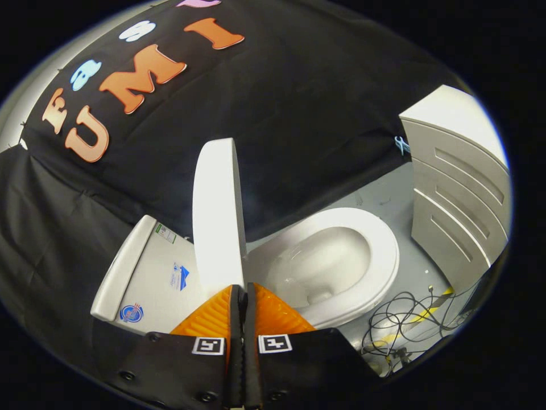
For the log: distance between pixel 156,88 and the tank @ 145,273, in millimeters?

877 millimeters

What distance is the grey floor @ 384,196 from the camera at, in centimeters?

94 centimeters

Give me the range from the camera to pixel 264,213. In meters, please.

1.18 meters

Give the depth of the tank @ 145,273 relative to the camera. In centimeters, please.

31 centimeters

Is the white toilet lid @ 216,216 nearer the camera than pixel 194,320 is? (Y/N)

N

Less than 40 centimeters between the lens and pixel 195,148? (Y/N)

N

